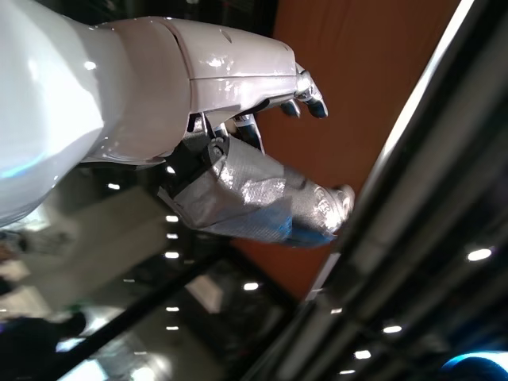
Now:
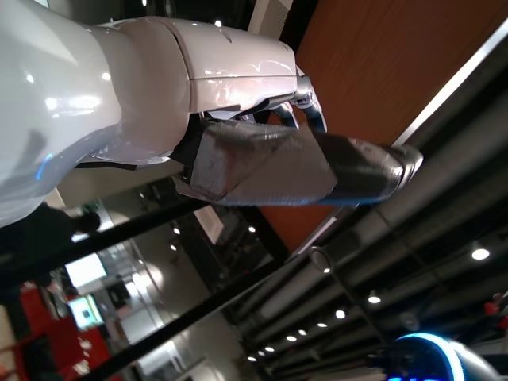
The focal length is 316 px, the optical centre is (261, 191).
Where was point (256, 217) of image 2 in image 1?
[256, 273]
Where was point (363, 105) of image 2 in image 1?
[334, 138]
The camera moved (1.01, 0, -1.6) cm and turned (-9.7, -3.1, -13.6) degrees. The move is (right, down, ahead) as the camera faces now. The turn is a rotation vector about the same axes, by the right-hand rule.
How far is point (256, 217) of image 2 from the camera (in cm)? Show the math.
Match in image 1: (256, 273)
Lens distortion: small
Corrected for the turn = (256, 273) rotated by (9.7, 3.1, 13.6) degrees = (261, 217)
Shift in x = 261 - 256 = 5 px, too small to triangulate
Depth ≈ 95.0 cm
